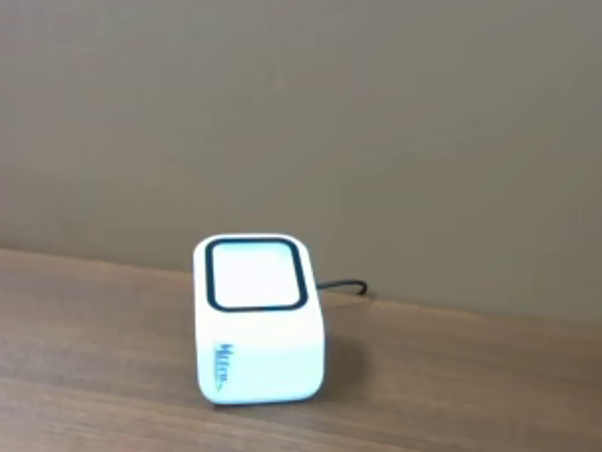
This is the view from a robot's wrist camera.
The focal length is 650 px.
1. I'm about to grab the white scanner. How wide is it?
Roughly 87mm
